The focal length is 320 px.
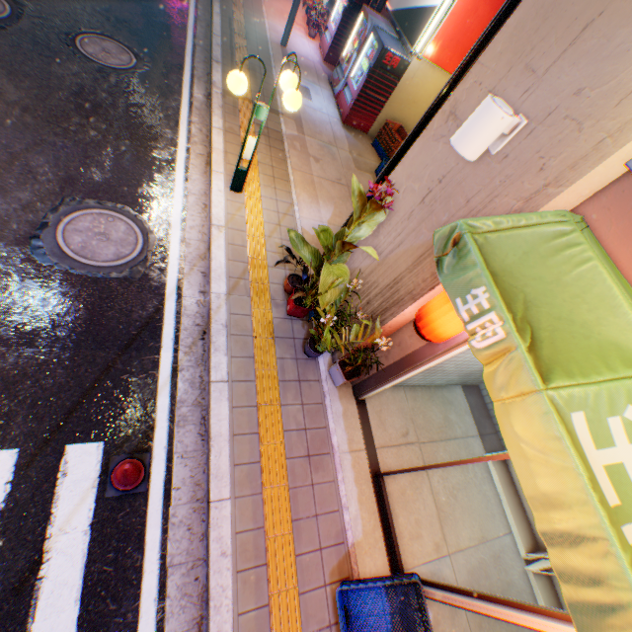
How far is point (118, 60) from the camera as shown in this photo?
6656mm

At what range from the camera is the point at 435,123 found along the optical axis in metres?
3.56

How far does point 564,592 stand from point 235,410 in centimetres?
342

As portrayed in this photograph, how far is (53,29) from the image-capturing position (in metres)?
6.26

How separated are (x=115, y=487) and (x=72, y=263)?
2.95m

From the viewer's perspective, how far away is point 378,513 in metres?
4.29

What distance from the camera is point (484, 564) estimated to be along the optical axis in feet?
15.2

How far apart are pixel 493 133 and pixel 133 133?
616 cm

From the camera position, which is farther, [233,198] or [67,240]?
[233,198]

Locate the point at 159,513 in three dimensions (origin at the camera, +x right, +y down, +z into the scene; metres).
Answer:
(-1.71, 2.16, 3.44)

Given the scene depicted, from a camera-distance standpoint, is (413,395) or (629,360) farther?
(413,395)

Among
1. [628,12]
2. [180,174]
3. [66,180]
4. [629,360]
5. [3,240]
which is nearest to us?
[629,360]

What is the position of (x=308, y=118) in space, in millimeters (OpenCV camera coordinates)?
(-202, -5382, 8633)

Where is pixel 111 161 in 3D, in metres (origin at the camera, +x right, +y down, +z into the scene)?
(-3.48, -2.62, 5.36)

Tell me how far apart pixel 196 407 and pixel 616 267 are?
4417 millimetres

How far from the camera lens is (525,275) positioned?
7.37 ft

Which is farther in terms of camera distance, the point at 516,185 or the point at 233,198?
the point at 233,198

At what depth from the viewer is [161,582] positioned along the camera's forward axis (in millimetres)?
3197

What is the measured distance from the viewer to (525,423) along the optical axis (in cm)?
175

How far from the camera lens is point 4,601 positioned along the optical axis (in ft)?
8.90

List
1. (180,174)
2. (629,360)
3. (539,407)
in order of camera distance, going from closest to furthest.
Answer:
(539,407) → (629,360) → (180,174)

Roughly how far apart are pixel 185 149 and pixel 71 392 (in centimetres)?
496

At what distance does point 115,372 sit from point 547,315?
4.46 m
